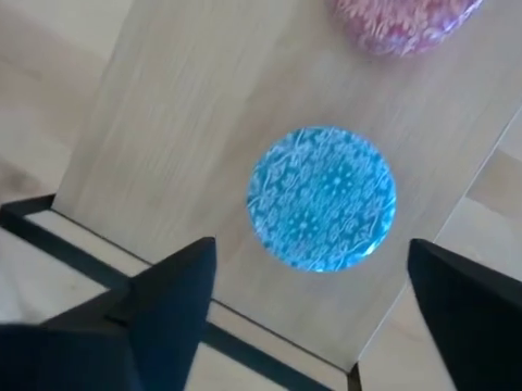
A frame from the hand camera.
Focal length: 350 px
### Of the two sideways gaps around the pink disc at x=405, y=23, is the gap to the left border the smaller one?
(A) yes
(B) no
B

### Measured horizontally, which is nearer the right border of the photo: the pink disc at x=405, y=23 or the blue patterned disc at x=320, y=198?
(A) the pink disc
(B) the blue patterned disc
A

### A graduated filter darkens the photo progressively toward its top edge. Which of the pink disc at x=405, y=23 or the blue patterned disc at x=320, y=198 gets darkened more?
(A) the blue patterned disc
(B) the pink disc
B

